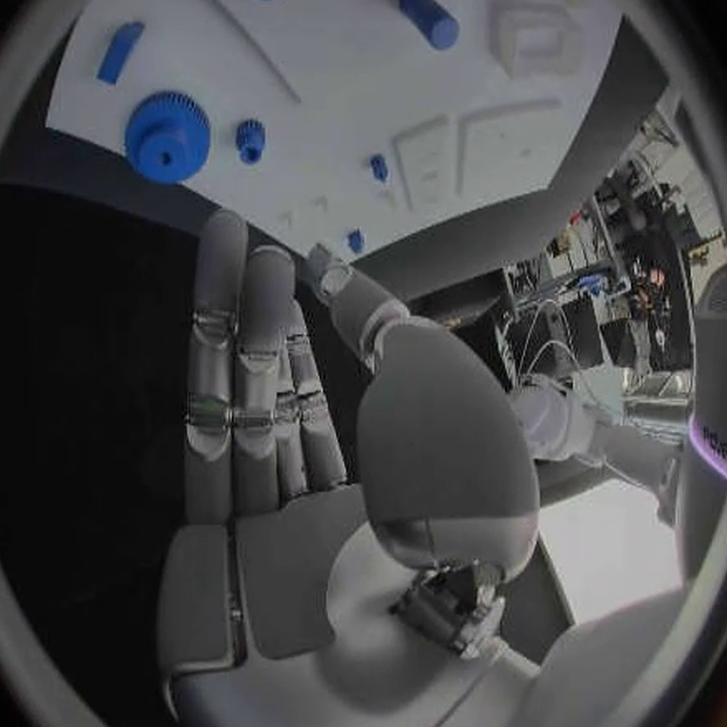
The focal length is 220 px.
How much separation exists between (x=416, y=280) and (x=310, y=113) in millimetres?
473

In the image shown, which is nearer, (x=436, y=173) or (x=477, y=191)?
(x=436, y=173)

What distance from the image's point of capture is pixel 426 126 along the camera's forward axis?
14.4cm

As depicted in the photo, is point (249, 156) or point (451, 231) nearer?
point (249, 156)

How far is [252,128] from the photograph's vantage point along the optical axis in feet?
0.343

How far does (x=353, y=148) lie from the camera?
157 millimetres

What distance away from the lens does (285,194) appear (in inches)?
7.23

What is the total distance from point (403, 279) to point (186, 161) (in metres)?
0.480

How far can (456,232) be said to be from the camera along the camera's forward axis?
1.172 ft

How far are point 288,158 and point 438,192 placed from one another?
0.564 feet

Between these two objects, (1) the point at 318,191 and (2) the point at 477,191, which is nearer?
(1) the point at 318,191

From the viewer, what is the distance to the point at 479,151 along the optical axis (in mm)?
172

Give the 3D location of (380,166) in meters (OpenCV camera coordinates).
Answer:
(0.017, -0.141, 0.171)

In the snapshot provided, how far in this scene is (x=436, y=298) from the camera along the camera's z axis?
51.34 inches

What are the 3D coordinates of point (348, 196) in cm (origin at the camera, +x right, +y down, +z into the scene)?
(-1.4, -14.3, 21.3)

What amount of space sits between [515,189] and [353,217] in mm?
230

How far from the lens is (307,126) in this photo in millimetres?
126
